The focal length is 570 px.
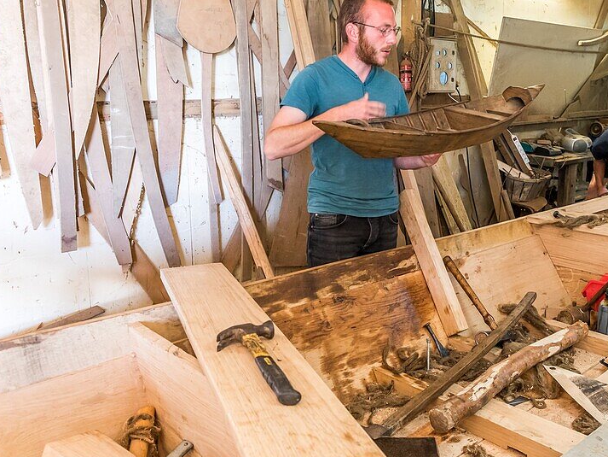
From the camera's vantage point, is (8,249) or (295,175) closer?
(8,249)

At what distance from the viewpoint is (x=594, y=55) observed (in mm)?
5443

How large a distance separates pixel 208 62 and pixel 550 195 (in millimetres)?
3366

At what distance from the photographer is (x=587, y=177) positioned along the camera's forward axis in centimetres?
557

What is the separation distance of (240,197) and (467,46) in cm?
242

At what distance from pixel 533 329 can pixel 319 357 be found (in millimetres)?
812

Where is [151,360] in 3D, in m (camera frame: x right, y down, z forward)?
(-0.37, 0.32, 1.47)

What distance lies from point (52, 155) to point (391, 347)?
1.74 metres

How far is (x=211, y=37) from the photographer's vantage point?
9.84 feet

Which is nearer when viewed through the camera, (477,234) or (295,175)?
(477,234)

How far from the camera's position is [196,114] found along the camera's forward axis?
3086 millimetres

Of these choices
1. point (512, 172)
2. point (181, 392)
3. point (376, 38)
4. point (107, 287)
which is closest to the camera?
point (181, 392)

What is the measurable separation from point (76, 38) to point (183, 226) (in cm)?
104

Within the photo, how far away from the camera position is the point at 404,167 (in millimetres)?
2315

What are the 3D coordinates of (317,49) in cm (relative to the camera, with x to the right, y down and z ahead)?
(8, -103, 330)

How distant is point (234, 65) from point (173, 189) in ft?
2.45

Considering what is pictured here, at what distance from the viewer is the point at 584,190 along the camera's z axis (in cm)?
522

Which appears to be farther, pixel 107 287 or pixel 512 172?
pixel 512 172

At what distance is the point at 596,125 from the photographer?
557 centimetres

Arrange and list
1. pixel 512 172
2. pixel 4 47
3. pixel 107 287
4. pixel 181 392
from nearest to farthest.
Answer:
pixel 181 392, pixel 4 47, pixel 107 287, pixel 512 172

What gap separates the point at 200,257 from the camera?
324 cm

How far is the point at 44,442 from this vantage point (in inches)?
56.3

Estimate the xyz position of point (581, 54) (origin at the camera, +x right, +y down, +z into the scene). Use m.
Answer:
(2.70, -1.69, 5.31)
